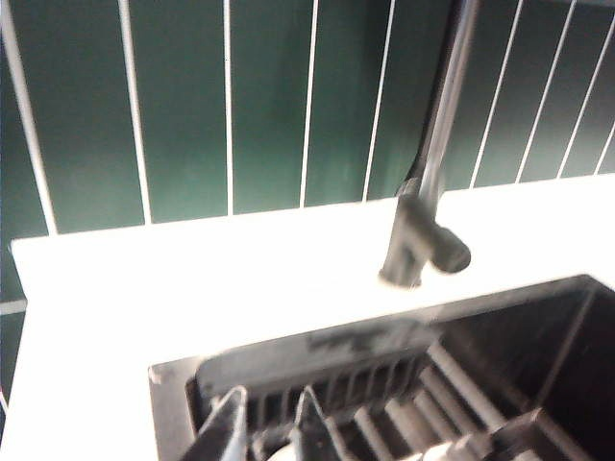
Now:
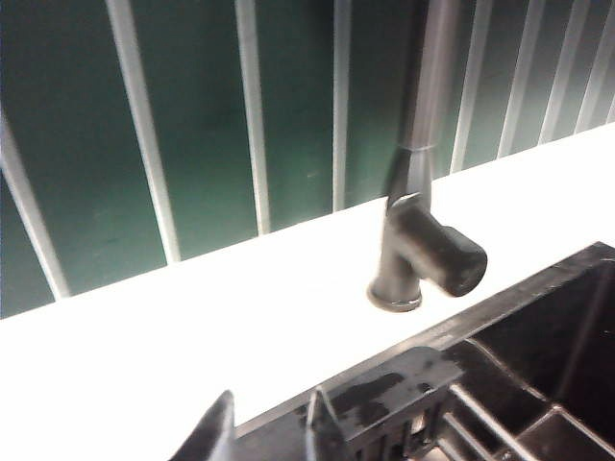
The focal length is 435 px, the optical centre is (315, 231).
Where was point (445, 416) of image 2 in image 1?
[422, 375]
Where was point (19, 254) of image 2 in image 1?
[128, 190]
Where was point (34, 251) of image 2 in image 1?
[138, 189]
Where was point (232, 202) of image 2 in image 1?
[282, 181]
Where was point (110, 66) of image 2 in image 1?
[217, 67]
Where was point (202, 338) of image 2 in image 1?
[241, 282]
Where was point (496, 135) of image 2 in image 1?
[515, 168]
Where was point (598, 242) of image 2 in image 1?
[585, 274]
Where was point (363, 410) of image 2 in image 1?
[354, 349]
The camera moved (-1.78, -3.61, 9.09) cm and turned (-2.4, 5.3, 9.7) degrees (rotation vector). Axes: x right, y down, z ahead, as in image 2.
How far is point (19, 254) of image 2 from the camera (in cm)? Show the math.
Match in image 1: (128, 190)
Lens distortion: small
Corrected for the turn = (128, 190) rotated by (2.4, -5.3, -9.7) degrees = (72, 207)
Parallax in x = 72 − 19 = 53 px
Pixels from centre = 72 − 315 = -243 px
Depth = (focal length × move right − pixels from centre × move ahead) / parallax = (435 × (-1.78) − (-243) × 9.09) / 53 = (-774.3 − (-2208.87)) / 53 = 1434.57 / 53 = 27.1 cm
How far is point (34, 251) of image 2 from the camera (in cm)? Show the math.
Match in image 1: (138, 189)
Lens distortion: small
Corrected for the turn = (138, 189) rotated by (2.4, -5.3, -9.7) degrees = (82, 204)
Parallax in x = 82 − 34 = 48 px
Pixels from centre = 82 − 315 = -233 px
Depth = (focal length × move right − pixels from centre × move ahead) / parallax = (435 × (-1.78) − (-233) × 9.09) / 48 = (-774.3 − (-2117.97)) / 48 = 1343.67 / 48 = 28.0 cm
